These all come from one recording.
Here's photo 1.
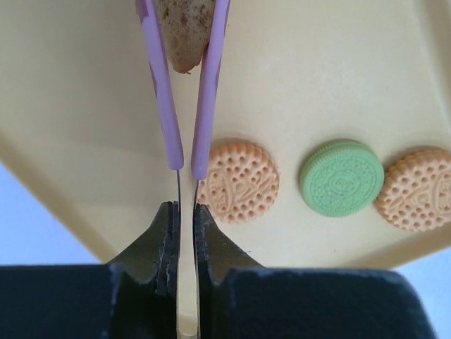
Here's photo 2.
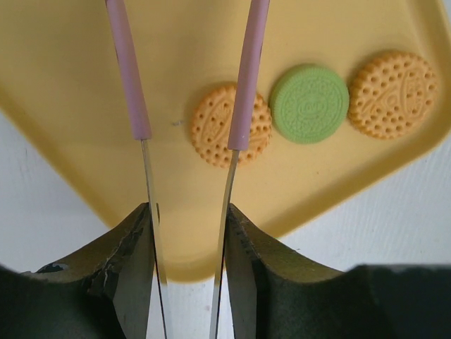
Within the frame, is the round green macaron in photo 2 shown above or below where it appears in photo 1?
above
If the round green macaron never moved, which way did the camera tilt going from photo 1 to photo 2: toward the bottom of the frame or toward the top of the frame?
toward the bottom of the frame
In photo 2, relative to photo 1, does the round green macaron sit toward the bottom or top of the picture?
top
